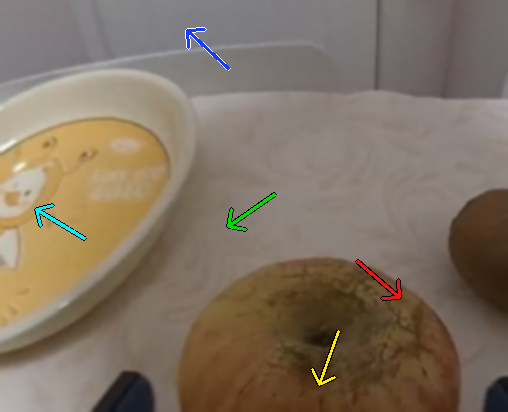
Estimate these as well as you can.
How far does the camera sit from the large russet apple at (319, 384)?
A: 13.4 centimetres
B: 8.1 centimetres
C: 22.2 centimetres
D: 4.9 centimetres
B
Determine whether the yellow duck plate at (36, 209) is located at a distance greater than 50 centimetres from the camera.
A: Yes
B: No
B
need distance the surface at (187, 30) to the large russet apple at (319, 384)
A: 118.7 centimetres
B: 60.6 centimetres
A
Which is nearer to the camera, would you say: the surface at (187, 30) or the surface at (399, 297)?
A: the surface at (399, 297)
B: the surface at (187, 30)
A
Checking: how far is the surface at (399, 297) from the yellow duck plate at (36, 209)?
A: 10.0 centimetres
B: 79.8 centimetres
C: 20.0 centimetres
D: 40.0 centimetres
C
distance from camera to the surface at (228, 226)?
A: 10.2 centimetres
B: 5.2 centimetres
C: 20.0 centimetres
C
